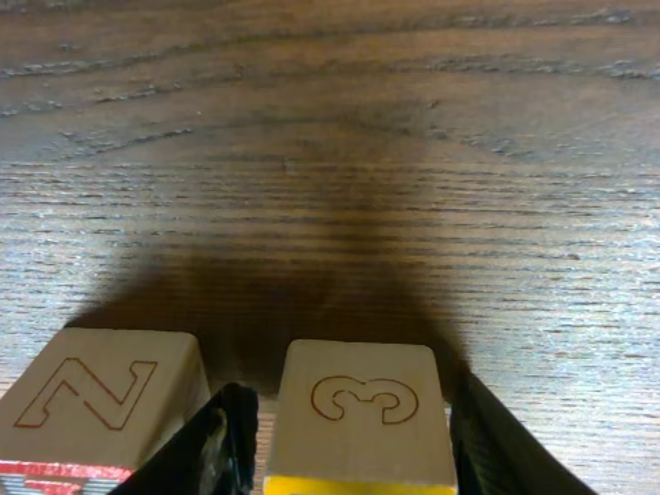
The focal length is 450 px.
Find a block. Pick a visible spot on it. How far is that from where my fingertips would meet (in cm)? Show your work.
Where the fingertips would meet: at (333, 406), depth: about 9.5 cm
Block: at (359, 431), depth: about 7.3 cm
Ahead = object depth - fingertip depth = 7.3 - 9.5 = -2.2 cm
Right of the fingertips: about 0.5 cm
Down from the fingertips: about -0.4 cm
Total distance = sqrt(ahead^2 + right^2 + down^2) = sqrt((-2.2)^2 + 0.5^2 + (-0.4)^2) = 2.3 cm
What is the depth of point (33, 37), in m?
0.065
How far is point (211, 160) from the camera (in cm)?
7.3
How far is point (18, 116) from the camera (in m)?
0.071
